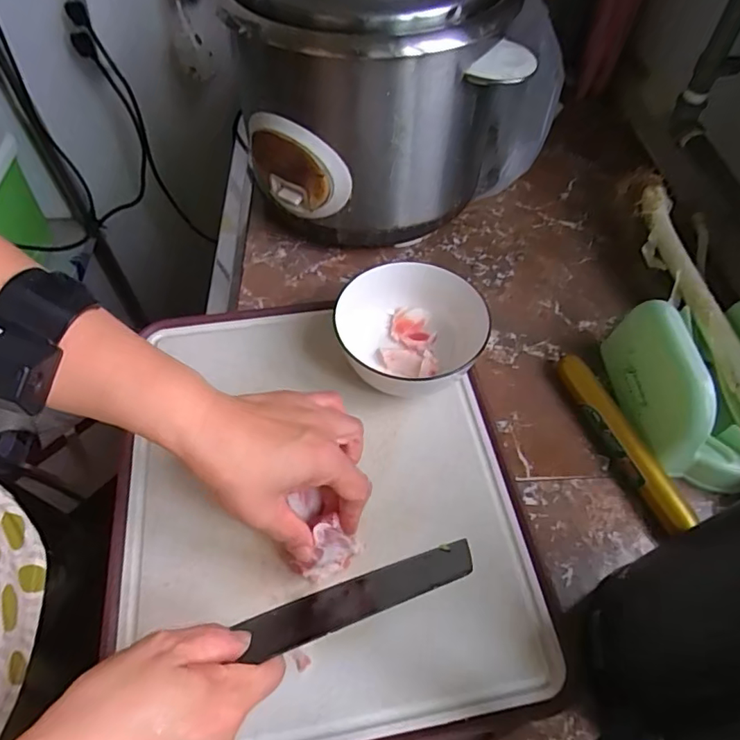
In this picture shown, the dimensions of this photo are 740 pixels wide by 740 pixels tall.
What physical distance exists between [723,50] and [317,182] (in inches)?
16.16

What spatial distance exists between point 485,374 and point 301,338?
0.174 metres

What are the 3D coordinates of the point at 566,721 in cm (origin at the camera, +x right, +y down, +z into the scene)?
(12.6, 22.4, 33.8)

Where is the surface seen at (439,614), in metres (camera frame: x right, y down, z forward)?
(0.047, 0.166, 0.360)

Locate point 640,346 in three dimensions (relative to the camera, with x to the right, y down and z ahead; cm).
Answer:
(22.9, -2.0, 44.7)

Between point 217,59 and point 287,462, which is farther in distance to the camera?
point 217,59

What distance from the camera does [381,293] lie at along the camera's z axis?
1.542ft

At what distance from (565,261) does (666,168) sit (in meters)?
0.168

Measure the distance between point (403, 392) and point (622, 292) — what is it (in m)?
0.269

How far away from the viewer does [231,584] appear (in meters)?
0.373

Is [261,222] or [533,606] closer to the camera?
[533,606]

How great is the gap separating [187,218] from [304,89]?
0.551m

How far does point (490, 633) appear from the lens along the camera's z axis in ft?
1.161

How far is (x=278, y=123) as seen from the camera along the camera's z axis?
0.472m

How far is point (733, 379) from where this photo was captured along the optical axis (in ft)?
1.425

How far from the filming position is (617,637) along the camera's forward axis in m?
0.333

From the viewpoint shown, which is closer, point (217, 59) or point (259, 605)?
point (259, 605)

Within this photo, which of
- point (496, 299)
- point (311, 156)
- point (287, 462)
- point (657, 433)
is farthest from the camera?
point (496, 299)

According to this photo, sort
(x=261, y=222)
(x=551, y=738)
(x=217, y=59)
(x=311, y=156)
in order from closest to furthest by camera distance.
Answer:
1. (x=551, y=738)
2. (x=311, y=156)
3. (x=261, y=222)
4. (x=217, y=59)

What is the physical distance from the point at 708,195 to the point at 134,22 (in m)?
0.800

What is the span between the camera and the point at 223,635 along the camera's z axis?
284 millimetres

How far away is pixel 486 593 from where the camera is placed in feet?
1.198

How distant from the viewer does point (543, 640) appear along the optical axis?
353 millimetres
